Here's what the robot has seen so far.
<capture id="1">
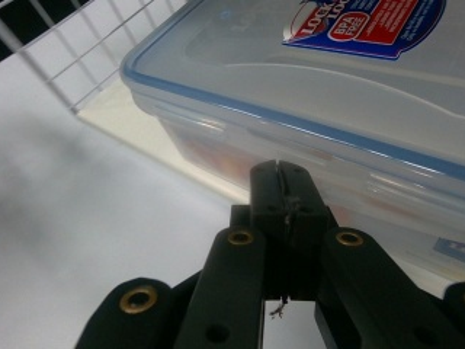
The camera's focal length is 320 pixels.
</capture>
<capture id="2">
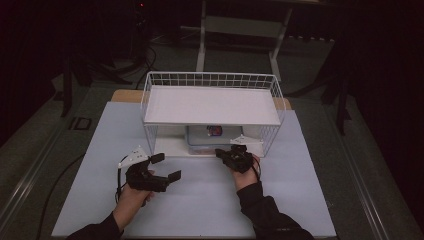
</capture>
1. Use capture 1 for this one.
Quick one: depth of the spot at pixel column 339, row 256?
0.064 meters
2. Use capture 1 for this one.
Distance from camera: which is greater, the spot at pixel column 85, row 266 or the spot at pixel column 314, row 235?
the spot at pixel column 85, row 266
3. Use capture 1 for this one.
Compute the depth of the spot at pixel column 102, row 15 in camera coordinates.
0.409 meters
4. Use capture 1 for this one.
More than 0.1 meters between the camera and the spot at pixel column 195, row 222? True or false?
true
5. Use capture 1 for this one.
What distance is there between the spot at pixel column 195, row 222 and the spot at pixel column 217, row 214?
0.014 meters
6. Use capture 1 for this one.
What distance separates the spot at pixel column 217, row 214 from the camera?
0.183 meters
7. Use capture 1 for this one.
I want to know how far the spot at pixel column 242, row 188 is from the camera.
0.181 meters
